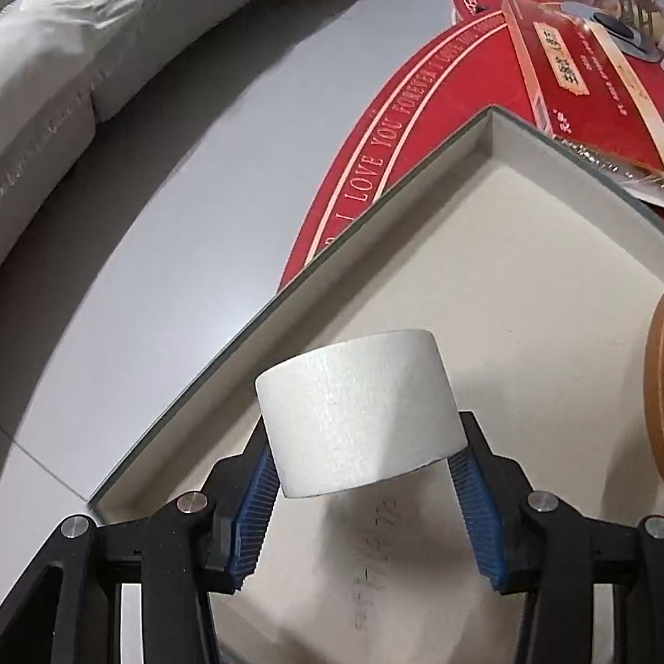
[request] For my lab report, what is the width of the white tape roll at column 363, row 411?
[reply] 3.1 cm
[request] Please estimate how far the shallow white tray at column 367, row 614 lies from the white tape roll at column 363, row 411.
[reply] 11.2 cm
[request] Determine the length of the white tape roll at column 363, row 411.
[reply] 4.5 cm
[request] Tell which is farther away: the white tape roll at column 363, row 411 or the shallow white tray.
[reply] the shallow white tray
